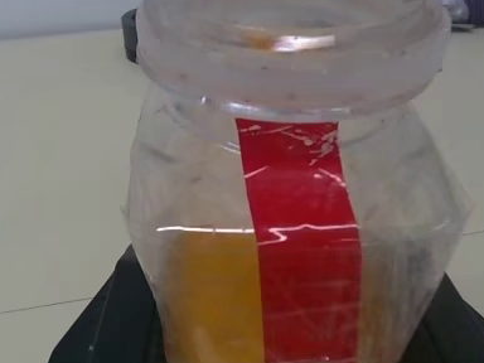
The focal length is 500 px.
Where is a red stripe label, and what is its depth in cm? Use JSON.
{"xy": [305, 226], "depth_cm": 6.0}
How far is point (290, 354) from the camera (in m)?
0.062
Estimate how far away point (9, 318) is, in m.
0.231
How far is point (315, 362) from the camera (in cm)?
6.2
